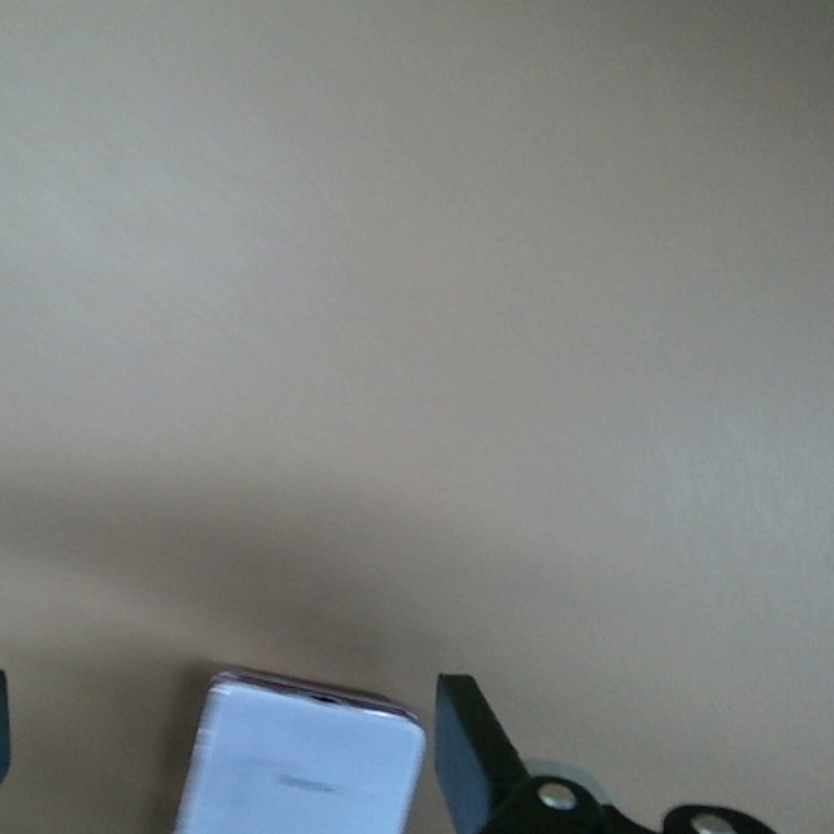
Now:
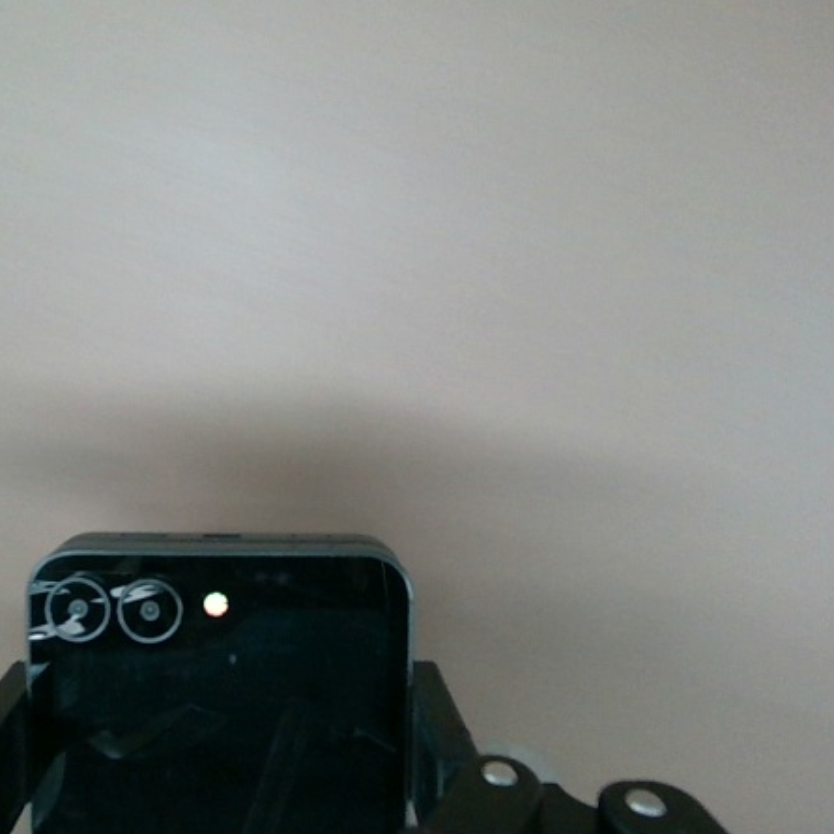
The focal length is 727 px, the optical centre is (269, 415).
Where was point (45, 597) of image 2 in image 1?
moved
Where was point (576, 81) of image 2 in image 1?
[45, 72]
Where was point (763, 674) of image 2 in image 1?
[186, 610]
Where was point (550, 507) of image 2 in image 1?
[2, 440]
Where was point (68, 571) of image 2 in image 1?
moved
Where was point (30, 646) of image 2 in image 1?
moved
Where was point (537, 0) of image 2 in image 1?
[16, 1]
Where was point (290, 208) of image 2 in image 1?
out of view
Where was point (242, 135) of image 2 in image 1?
out of view
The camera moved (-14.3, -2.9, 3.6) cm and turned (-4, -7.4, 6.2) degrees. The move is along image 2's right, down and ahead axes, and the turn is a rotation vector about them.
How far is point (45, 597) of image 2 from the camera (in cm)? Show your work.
In image 1: it moved, so can't triangulate
Depth by eye ≈ 13.4 cm
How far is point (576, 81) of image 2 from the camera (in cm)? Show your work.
In image 1: (45, 72)
Lens distortion: small
Without the rotation = (45, 72) rotated by (4, 7.4, -6.2) degrees = (100, 43)
Parallax in x = 100 − 576 = -476 px
Pixels from centre = 100 − 269 = -169 px
Depth = (focal length × move right − pixels from centre × move ahead) / parallax = (727 × (-14.3) − (-169) × 3.6) / (-476) = (-10396.1 − (-608.4)) / (-476) = -9787.7 / (-476) = 20.6 cm
